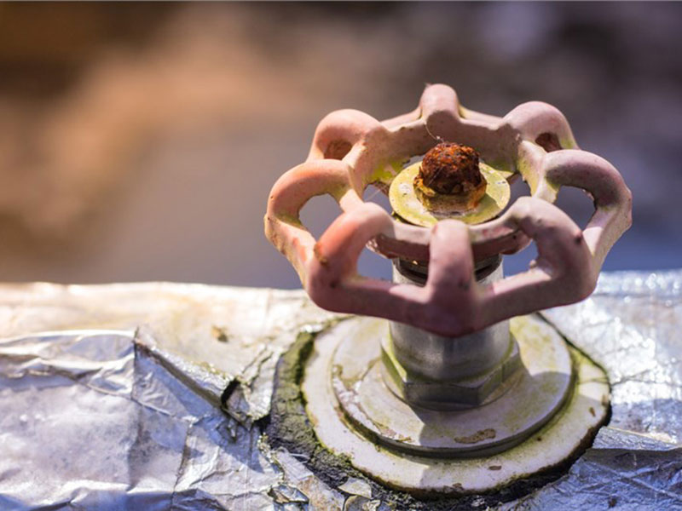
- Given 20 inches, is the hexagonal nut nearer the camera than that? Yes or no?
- yes
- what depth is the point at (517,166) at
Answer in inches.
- About 10.8 inches from the camera.
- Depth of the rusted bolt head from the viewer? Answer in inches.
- Somewhere near 10.1 inches.
